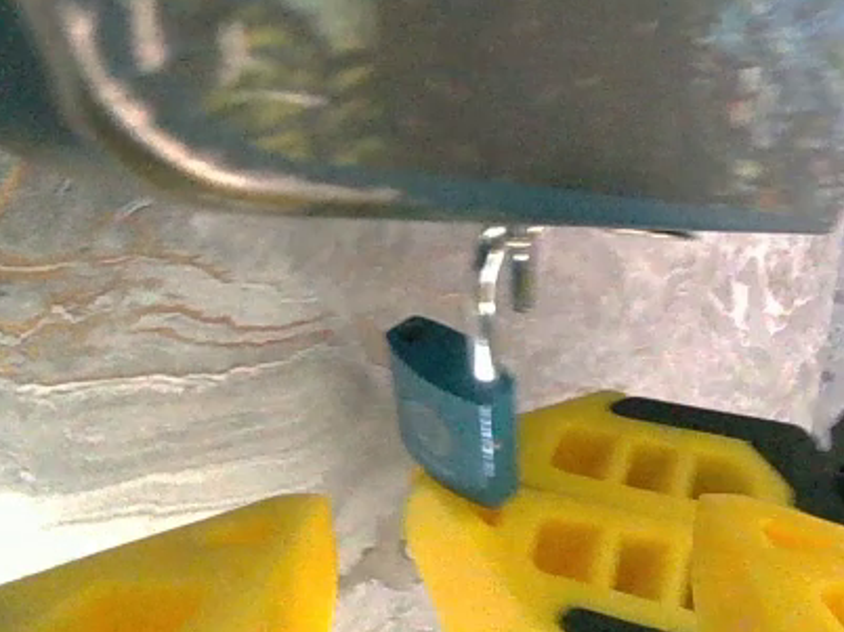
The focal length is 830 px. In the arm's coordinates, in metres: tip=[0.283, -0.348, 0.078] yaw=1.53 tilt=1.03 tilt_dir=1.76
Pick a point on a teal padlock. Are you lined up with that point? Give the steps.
Teal padlock: pixel (452, 381)
Going straight down, the gripper lands at: (157, 404)
Error right in the image ≈ 0.026 m
Error up in the image ≈ 0.003 m
Image right, in the arm's axes = (cos(yaw), sin(yaw)) = (cos(1.53), sin(1.53)) = (0.041, 0.999)
Image up, in the arm's axes = (-sin(yaw), cos(yaw)) = (-0.999, 0.041)
Move = error right × image right + error up × image up = 0.026 × (0.041, 0.999) + 0.003 × (-0.999, 0.041) = (-0.002, 0.026) m
Target = tip + move = (0.283, -0.348) + (-0.002, 0.026) = (0.281, -0.322) m
Distance to move = √((-0.002)² + 0.026²) = 0.026 m
Lined up (within 0.02 m)? 0.026 ≥ 0.02, so no
